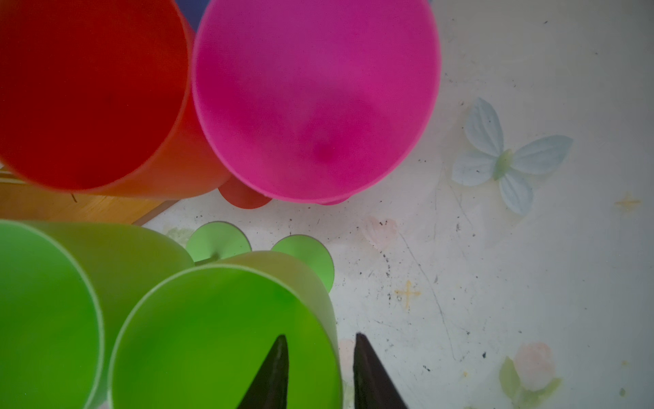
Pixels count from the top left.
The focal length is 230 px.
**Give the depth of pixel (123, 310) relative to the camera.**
About 0.090 m.

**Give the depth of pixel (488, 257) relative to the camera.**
About 0.233 m.

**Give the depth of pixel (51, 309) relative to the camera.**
About 0.126 m.

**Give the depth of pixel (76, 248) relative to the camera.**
About 0.087 m.

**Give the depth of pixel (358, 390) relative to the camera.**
About 0.079 m.

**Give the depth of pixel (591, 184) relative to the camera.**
About 0.228 m.

